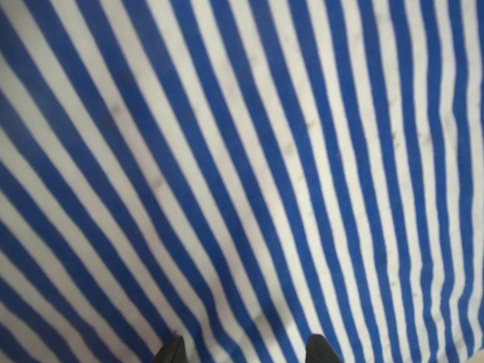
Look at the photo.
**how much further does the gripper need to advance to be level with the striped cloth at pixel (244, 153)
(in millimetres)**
18

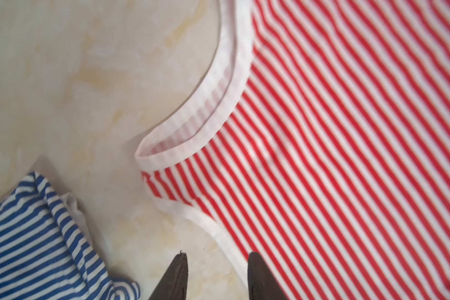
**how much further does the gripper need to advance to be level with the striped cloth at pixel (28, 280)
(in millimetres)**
54

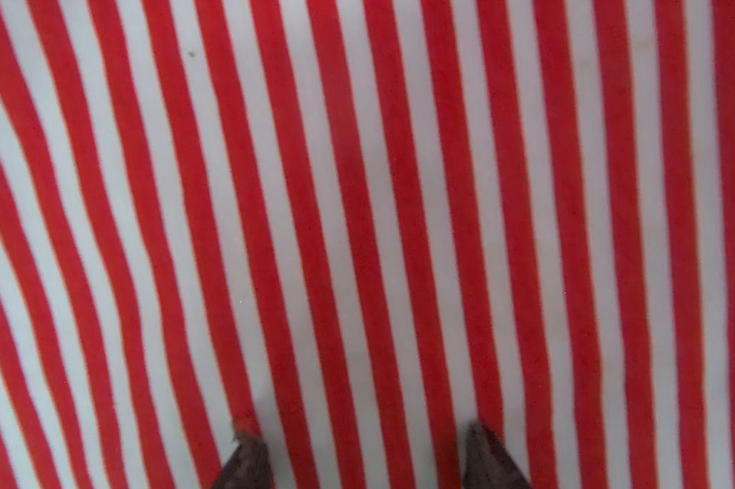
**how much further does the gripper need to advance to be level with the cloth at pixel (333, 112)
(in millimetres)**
21

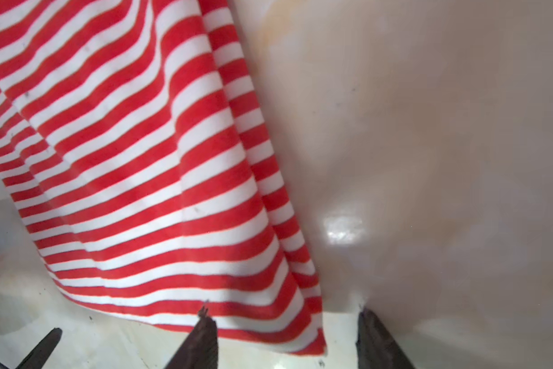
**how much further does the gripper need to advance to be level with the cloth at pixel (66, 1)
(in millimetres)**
63

